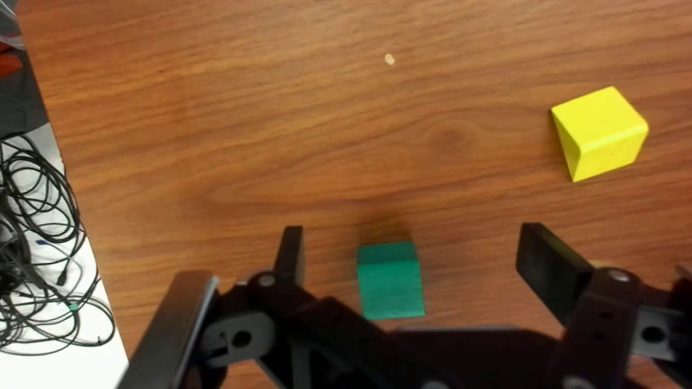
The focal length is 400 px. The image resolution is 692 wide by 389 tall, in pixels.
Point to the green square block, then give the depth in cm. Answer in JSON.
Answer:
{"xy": [392, 287], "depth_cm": 19.1}

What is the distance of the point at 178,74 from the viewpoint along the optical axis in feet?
0.69

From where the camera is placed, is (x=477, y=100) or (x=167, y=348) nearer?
(x=167, y=348)

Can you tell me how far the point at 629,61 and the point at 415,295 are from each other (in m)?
0.15

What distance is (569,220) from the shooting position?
0.20 meters

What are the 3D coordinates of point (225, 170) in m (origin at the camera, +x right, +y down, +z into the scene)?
(-0.066, -0.014, 0.218)

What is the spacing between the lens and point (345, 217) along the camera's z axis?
0.22m

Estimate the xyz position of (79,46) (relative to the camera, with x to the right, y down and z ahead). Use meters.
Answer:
(-0.143, -0.081, 0.215)

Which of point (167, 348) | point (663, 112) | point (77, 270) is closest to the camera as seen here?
point (167, 348)

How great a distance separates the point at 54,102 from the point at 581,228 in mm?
294

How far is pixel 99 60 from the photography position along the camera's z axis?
0.704 ft

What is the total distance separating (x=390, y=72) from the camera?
7.84 inches

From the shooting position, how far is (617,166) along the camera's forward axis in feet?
0.64

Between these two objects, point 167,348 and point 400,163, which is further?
point 400,163

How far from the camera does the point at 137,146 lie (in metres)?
0.22

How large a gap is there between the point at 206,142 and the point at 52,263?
1.18m

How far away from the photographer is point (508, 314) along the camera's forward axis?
0.22 metres
